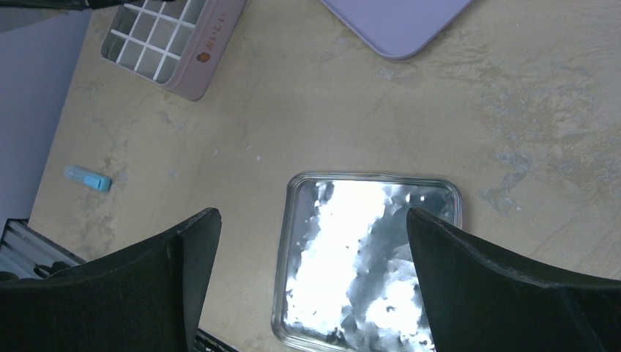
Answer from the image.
How far into the scene is the silver tin lid located at (367,257), counting from the camera?
A) 111.1 cm
B) 60.3 cm
C) 32.7 cm
Answer:
C
Tell me whether the spot at (124,324) is closer to the camera than the spot at (277,52).
A) No
B) Yes
Answer:
B
Say the depth of the spot at (384,160).
A) 33.9 cm
B) 15.5 cm
Answer:
A
The spot at (474,319) or the spot at (455,128), farther from camera?
A) the spot at (455,128)
B) the spot at (474,319)
Answer:
A
what is distance of the spot at (485,133) to the camera
A) 30.2 cm
B) 44.2 cm
Answer:
A
